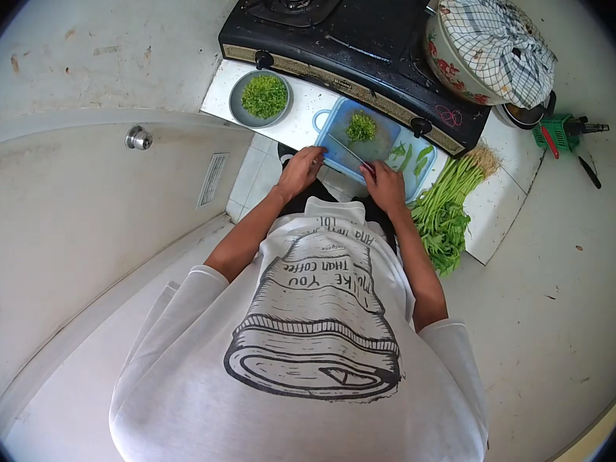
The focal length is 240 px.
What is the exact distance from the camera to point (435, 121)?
0.453 meters

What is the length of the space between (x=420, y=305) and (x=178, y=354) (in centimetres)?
40.1

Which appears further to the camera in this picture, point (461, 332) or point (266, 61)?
point (266, 61)

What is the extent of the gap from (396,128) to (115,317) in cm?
113.9

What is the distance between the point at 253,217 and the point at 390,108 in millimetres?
412

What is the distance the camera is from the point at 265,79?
1.718 feet

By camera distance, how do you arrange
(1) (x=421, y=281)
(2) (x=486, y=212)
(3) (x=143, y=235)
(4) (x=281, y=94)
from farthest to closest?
(3) (x=143, y=235)
(2) (x=486, y=212)
(4) (x=281, y=94)
(1) (x=421, y=281)

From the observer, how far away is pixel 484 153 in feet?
1.589

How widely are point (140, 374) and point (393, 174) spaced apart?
0.582 meters

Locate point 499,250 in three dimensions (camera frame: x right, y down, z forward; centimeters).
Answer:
(66.6, 6.1, 62.1)

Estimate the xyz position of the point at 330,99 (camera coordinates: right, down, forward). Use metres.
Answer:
(0.061, -0.357, 0.568)

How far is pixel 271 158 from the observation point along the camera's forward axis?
1.431m

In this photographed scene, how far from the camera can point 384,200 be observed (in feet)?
1.723

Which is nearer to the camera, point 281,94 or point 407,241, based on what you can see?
point 407,241

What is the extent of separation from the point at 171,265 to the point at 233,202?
2.328 ft

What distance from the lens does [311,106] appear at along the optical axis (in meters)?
0.581

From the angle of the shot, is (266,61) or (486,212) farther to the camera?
(486,212)

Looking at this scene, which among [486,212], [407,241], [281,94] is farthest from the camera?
[486,212]

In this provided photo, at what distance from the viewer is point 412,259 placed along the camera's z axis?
0.442 metres

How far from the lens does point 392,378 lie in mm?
190

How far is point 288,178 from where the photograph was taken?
1.779 feet

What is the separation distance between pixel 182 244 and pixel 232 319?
1.042 m

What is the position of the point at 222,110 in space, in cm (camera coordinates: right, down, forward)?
(-25.4, -36.3, 61.3)
